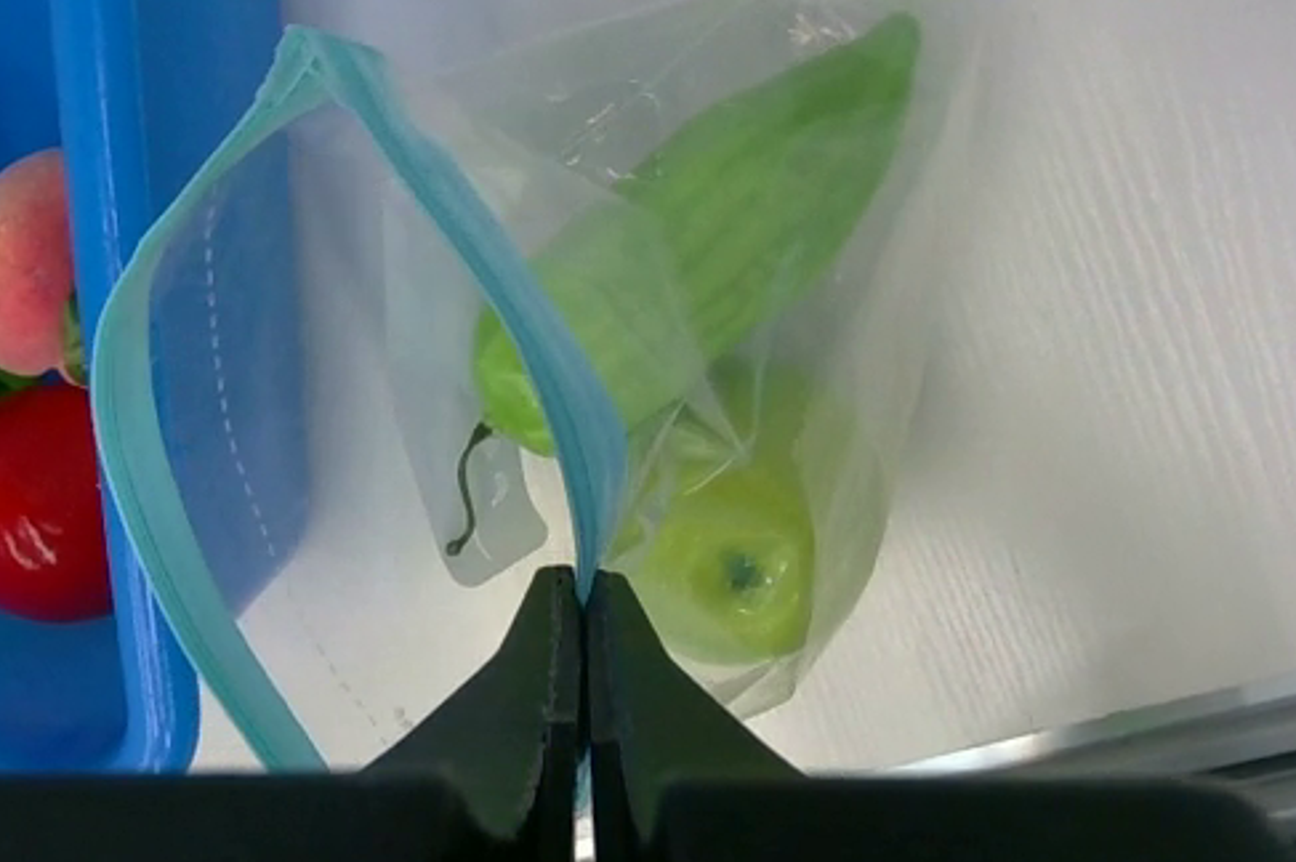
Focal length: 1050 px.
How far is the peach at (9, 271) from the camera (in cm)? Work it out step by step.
Real size ≈ 5.7 cm
Edge pixels: (2, 172), (18, 373)
Size in the image = √((18 − 2)² + (373 − 172)²) = 202 px
Depth = focal length × real size ÷ size in the image = 1050 × 5.7 ÷ 202 = 29.6 cm
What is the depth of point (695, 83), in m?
0.30
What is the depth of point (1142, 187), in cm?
28.2
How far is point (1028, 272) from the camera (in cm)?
29.4
